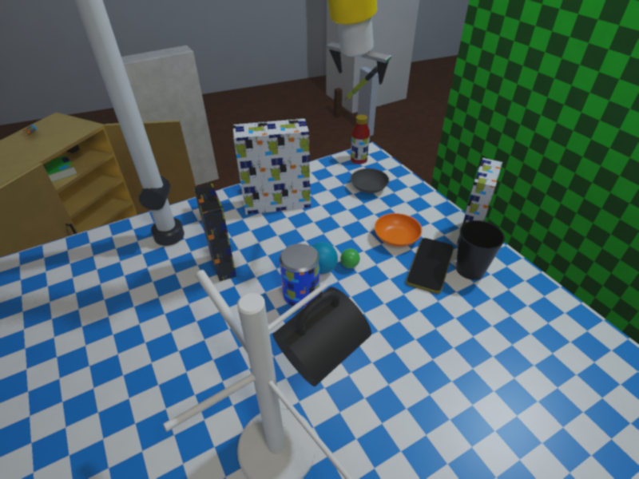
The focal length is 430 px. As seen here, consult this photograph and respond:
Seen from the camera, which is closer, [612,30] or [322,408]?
[322,408]

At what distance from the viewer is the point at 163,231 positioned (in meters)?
0.951

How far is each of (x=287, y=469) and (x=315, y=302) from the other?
286 mm

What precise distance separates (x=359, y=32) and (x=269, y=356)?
1.680 ft

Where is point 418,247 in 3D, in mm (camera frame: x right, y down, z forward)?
(221, 17, 947)

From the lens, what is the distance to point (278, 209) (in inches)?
41.48

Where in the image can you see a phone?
[430,266]

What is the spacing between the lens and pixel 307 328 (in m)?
0.501

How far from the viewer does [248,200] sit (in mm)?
1021

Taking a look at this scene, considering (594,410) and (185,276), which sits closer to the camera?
(594,410)

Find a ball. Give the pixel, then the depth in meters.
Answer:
(350, 258), 0.883 meters

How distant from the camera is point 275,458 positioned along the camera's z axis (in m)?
0.615

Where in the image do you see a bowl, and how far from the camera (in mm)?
(398, 229), 997 mm

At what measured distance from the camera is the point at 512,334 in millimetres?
785

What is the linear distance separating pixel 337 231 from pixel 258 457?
1.716 feet

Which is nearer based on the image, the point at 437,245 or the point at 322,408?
the point at 322,408

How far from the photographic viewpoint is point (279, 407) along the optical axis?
1.783 feet

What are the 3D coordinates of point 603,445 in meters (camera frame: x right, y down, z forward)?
(0.426, 0.308, 0.639)

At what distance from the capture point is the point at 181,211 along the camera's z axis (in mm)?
1060

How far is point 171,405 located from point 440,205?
752 mm
